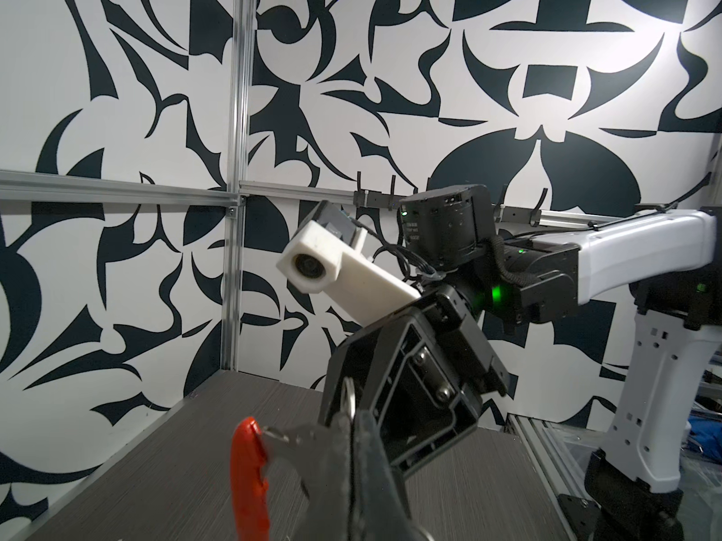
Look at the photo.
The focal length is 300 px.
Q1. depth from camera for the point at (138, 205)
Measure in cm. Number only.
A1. 51.1

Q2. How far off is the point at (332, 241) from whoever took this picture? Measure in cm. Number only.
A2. 17.5

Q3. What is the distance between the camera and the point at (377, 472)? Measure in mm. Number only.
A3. 70

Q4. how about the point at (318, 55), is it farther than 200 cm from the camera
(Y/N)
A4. N

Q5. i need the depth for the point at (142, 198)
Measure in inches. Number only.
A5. 19.1

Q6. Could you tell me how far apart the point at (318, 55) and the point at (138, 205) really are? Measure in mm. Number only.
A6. 498

